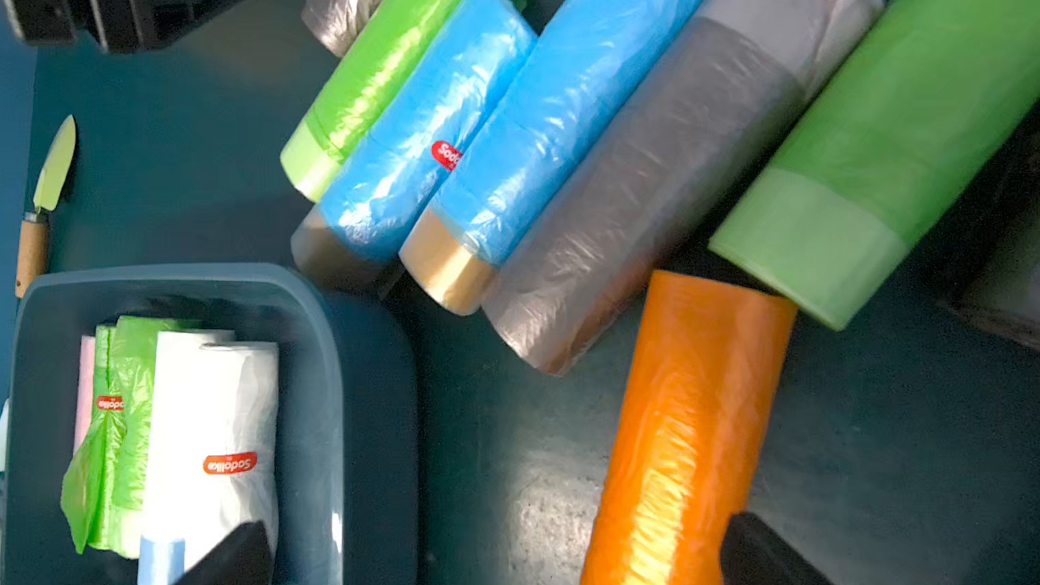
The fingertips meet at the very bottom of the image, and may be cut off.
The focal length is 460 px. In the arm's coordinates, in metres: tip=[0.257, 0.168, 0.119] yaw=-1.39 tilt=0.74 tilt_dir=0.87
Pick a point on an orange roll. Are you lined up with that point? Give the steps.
Orange roll: pixel (679, 472)
Spot straight below the gripper: (603, 468)
Error right in the picture ~ 0.026 m
Error up in the picture ~ 0.003 m
Picture right, in the arm's axes = (cos(yaw), sin(yaw)) = (cos(-1.39), sin(-1.39)) = (0.180, -0.984)
Picture up, in the arm's axes = (-sin(yaw), cos(yaw)) = (0.984, 0.180)
Move = error right * picture right + error up * picture up = 0.026 * (0.180, -0.984) + 0.003 * (0.984, 0.180) = (0.008, -0.025) m
New position = tip + move = (0.257, 0.168) + (0.008, -0.025) = (0.265, 0.143) m
Length of the move = sqrt(0.008**2 + (-0.025)**2) = 0.026 m
Lined up (within 0.02 m)? 0.026 >= 0.02, so no
